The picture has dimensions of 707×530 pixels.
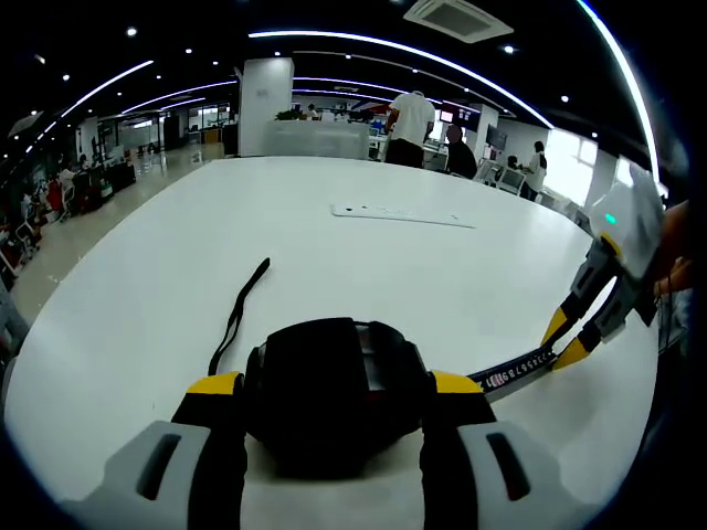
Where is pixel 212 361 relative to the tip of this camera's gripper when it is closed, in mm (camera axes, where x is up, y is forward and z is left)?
(-6, 19, 94)

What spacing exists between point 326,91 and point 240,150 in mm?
2780

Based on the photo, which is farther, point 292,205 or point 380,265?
point 292,205

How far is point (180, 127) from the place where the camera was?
399.0 centimetres

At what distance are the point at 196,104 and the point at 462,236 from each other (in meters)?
6.575

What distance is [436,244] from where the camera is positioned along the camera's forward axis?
0.334 meters

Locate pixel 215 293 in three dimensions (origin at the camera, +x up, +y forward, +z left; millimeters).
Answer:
(-24, 202, 123)

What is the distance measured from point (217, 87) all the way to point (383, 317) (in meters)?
6.516

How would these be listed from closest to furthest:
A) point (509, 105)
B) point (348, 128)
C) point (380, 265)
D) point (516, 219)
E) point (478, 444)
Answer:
point (478, 444)
point (380, 265)
point (516, 219)
point (348, 128)
point (509, 105)

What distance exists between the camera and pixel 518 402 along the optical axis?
0.129 metres

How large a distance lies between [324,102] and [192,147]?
357.8 cm

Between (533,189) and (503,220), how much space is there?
12.835 ft

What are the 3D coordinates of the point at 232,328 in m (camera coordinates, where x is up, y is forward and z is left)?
(-0.049, 0.172, 0.090)

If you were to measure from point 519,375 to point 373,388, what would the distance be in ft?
0.547

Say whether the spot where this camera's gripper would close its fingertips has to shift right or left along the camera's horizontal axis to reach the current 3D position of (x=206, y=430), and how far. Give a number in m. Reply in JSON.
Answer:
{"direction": "left", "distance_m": 0.049}

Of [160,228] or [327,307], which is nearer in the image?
[327,307]

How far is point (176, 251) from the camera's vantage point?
24.9 centimetres

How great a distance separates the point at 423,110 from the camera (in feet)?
6.976

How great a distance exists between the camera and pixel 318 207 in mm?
400

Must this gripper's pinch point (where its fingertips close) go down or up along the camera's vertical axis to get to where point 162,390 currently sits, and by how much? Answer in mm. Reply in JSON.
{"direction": "down", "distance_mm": 30}

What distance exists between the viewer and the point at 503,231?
0.445 metres

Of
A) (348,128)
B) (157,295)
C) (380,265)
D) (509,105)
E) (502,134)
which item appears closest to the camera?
(157,295)

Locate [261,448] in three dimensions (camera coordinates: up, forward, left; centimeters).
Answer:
(-10.6, 10.1, 4.8)

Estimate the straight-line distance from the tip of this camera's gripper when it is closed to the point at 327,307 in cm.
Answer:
9.6

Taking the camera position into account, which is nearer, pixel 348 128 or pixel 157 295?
pixel 157 295

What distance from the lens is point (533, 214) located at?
2.363 ft

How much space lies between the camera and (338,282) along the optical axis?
23.7cm
